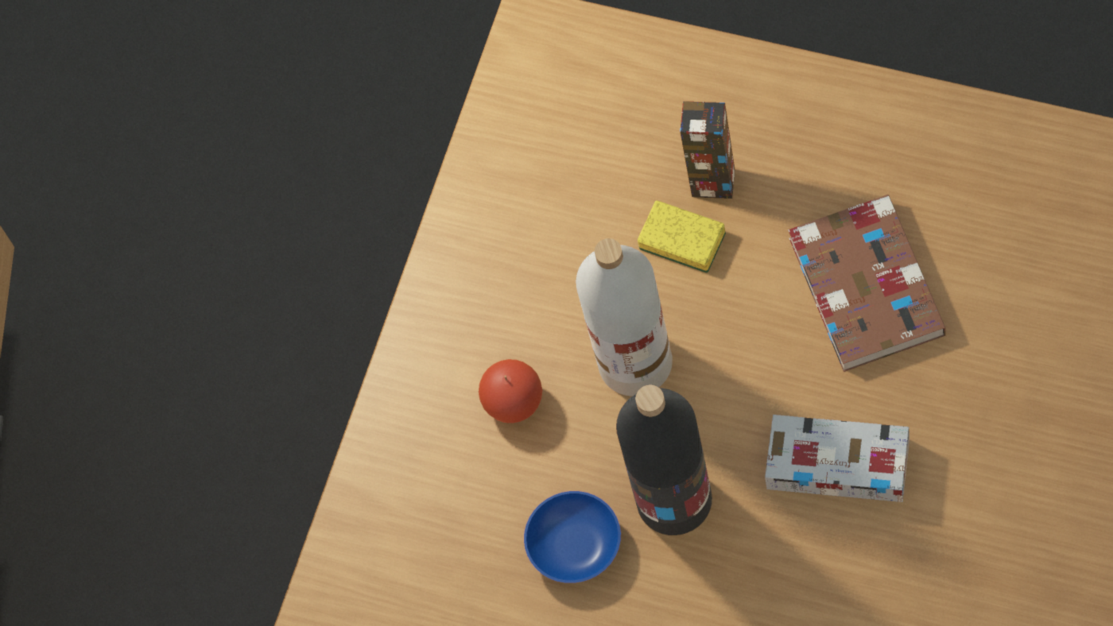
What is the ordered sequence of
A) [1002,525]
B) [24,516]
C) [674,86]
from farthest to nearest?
[24,516], [674,86], [1002,525]

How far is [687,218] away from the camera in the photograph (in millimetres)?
3726

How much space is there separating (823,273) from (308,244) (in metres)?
1.131

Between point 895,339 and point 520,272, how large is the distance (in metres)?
0.460

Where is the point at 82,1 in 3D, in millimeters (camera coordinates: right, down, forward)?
(-728, -479, 4796)

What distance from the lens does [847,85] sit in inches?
149.67

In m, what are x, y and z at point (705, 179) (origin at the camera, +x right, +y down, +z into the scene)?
(0.177, -0.158, 3.717)

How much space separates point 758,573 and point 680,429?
276mm

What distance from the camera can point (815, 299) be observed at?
3.691 m

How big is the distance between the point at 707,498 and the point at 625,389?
178 mm

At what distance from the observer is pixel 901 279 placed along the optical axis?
3663 millimetres

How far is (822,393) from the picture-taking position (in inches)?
143.41

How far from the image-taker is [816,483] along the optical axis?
11.682 feet

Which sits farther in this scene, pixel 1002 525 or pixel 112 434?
pixel 112 434

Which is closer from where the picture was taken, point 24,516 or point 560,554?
point 560,554

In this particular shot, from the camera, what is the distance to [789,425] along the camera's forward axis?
11.772ft

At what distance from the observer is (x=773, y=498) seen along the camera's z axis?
11.802 ft
